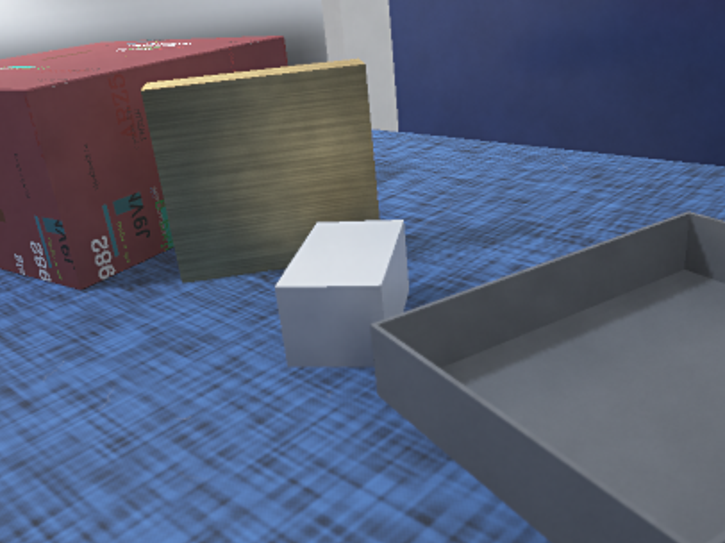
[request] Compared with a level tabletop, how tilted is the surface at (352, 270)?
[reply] 0 deg
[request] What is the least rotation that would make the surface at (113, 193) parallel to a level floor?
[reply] 90 deg
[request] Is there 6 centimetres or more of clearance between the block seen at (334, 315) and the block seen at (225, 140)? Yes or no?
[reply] no
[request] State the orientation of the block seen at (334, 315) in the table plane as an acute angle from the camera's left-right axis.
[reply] 80 deg
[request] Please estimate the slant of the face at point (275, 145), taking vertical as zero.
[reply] 0 deg
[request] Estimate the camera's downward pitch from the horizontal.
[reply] 23 deg
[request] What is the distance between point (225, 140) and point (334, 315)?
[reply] 12 centimetres
